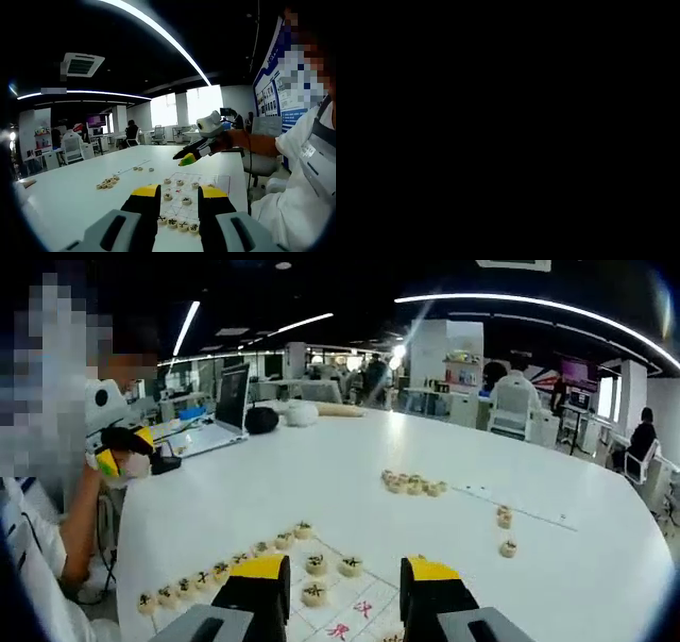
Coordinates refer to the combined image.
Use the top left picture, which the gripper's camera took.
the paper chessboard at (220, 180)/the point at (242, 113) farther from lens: the point at (242, 113)
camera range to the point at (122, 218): 0.04 m
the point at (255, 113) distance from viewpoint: 3.82 m
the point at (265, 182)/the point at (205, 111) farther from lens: the point at (205, 111)
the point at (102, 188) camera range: 0.36 m
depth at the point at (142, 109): 6.28 m
